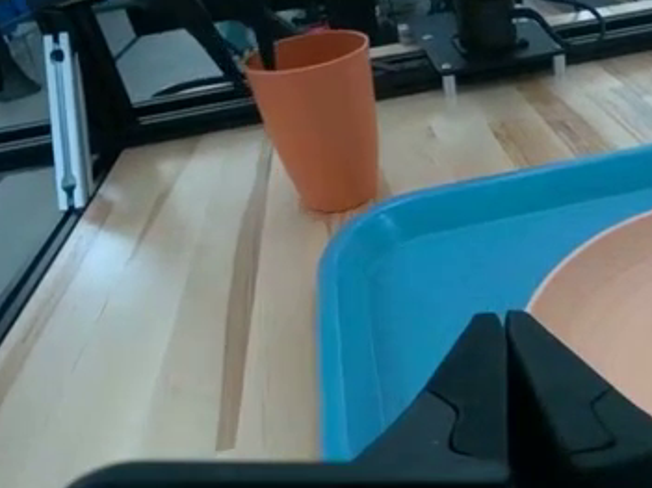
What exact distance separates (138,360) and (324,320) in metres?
0.108

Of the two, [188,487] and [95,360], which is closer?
[188,487]

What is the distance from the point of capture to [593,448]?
0.057 metres

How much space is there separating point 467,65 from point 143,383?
39.0 cm

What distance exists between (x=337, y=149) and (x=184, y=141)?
24.5 centimetres

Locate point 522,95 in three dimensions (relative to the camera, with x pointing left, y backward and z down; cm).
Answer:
(-17.4, -51.3, -13.2)

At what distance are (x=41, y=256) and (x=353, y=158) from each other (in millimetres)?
225

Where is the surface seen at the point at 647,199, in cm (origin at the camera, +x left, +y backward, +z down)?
(-19.2, -33.6, -2.7)

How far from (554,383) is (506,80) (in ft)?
1.729

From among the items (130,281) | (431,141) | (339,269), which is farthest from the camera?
(431,141)

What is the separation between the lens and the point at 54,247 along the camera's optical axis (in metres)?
0.457

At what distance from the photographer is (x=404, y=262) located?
338 millimetres

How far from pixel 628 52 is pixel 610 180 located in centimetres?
27.9

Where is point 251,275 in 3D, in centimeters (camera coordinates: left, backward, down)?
(4.2, -37.2, 1.9)

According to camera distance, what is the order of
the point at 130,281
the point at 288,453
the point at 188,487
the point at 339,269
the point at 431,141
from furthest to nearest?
1. the point at 431,141
2. the point at 130,281
3. the point at 339,269
4. the point at 288,453
5. the point at 188,487

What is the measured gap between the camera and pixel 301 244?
1.279 ft

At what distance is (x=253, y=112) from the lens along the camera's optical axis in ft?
1.915

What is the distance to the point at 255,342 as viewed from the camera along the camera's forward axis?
0.318 metres

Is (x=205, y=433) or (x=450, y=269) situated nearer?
(x=205, y=433)

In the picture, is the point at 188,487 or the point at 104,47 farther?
the point at 104,47

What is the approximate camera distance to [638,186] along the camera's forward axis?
34.4 centimetres

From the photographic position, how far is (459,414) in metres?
0.066

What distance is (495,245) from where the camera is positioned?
0.332m
